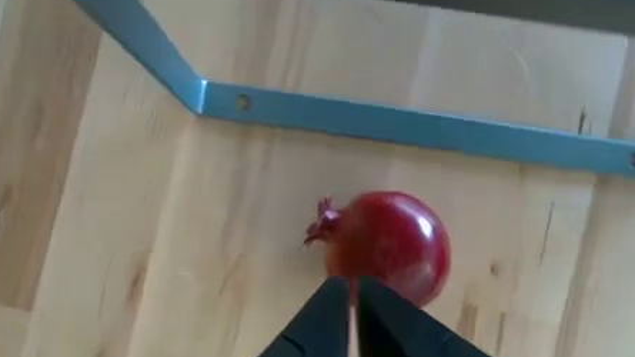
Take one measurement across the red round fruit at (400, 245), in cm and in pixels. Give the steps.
Physical size ≈ 5.0 cm
Endpoints: (318, 216), (450, 263)
Size in pixels = √((450 − 318)² + (263 − 216)²) = 140 px
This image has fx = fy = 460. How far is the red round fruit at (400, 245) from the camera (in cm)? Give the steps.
Distance from the camera = focal length × physical size ÷ size in pixels = 460 × 5.0 ÷ 140 = 16.4 cm
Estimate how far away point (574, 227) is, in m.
0.200
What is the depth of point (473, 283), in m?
0.199
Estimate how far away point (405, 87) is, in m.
0.199
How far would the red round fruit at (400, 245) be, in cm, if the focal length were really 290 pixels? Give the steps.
Distance from the camera = focal length × physical size ÷ size in pixels = 290 × 5.0 ÷ 140 = 10.4 cm
